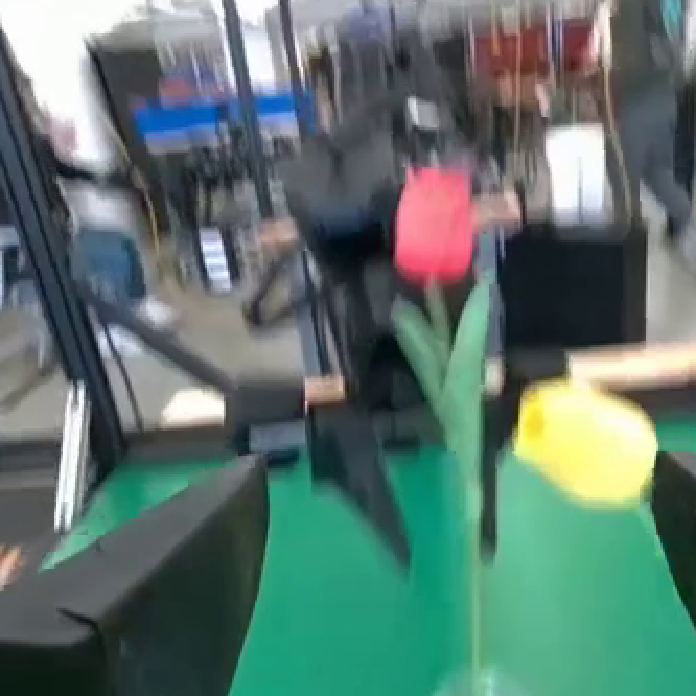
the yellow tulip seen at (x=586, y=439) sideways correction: right by 52 mm
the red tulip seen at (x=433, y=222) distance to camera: 314 mm
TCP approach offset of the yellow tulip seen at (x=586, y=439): 95 mm
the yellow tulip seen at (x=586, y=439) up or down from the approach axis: down
